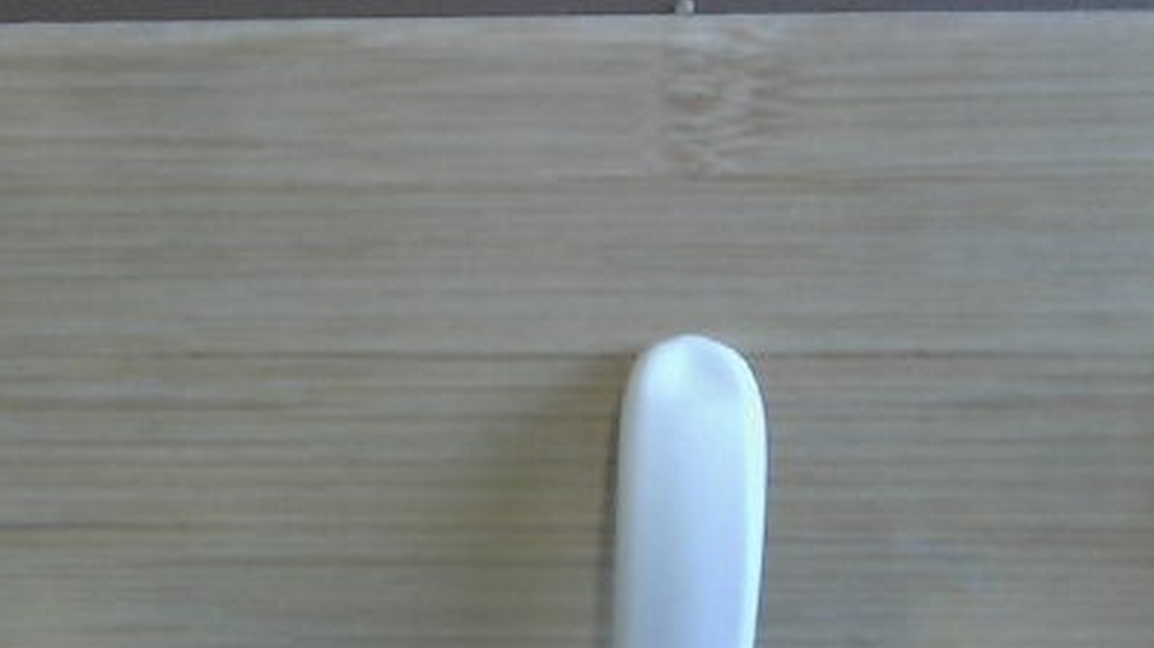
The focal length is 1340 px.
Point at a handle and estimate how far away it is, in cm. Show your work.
Location: (693, 437)
Opposite edges: (613, 597), (756, 602)
Span in the image = sqrt((756 - 613)^2 + (602 - 597)^2) = 143 px
True span: about 1.7 cm
Distance = focal length * true span / span in the image = 1340 * 1.7 / 143 = 15.9 cm
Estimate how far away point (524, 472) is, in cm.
16.9
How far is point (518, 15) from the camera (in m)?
0.178
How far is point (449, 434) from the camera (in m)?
0.168
